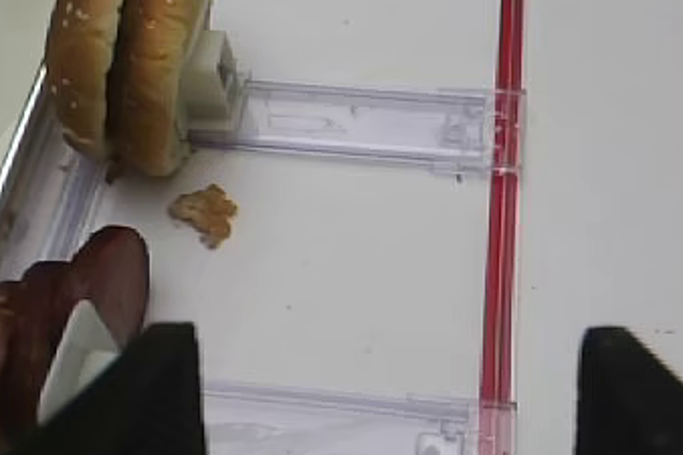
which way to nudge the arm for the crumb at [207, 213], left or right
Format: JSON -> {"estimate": "left"}
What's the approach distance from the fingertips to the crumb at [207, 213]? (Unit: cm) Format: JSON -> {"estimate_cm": 23}
